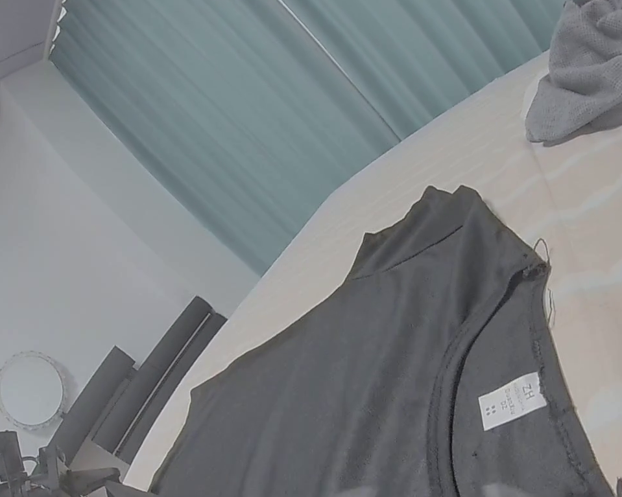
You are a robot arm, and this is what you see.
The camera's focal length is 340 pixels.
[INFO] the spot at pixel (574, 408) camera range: 92 mm.
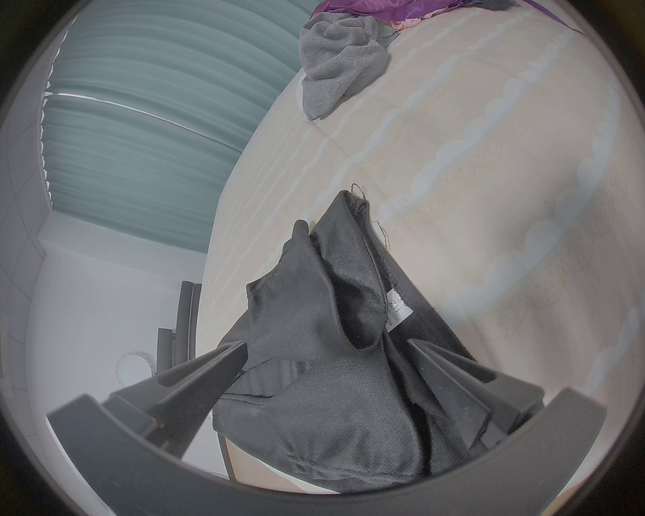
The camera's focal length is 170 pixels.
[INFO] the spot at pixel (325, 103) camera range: 209 mm.
